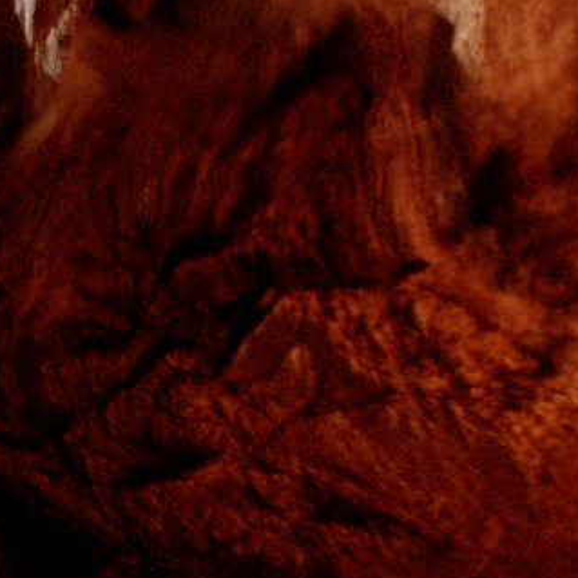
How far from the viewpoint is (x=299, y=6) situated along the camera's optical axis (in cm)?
662

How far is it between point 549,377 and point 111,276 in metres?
4.76

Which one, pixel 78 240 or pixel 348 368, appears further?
pixel 78 240

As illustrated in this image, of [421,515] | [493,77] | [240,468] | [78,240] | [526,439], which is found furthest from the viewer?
[78,240]

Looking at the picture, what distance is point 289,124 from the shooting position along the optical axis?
6.57 metres

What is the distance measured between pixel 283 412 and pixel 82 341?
9.87 feet

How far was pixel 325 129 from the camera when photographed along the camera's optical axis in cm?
641

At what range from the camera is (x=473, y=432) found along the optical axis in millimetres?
5606

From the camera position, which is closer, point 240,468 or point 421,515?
point 421,515

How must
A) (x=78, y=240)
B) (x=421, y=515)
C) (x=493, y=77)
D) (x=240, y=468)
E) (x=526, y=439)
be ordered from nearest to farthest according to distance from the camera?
(x=493, y=77) < (x=526, y=439) < (x=421, y=515) < (x=240, y=468) < (x=78, y=240)

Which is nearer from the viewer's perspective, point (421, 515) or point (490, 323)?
point (490, 323)

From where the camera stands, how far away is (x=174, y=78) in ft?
23.2

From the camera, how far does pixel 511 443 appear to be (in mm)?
5573

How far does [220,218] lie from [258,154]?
77cm

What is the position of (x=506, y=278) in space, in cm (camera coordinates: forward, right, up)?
(523, 171, 3)

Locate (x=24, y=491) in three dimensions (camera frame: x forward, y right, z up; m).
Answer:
(9.73, -4.92, -3.77)

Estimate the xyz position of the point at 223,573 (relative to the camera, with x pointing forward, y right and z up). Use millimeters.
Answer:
(7495, -876, -3941)

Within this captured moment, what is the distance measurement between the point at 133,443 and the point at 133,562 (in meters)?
1.98

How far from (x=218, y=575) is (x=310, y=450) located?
8.86ft

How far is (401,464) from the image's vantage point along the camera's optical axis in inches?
233

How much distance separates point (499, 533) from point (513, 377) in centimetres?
186

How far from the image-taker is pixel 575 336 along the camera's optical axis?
5.08 m

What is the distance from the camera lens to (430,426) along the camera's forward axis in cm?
574
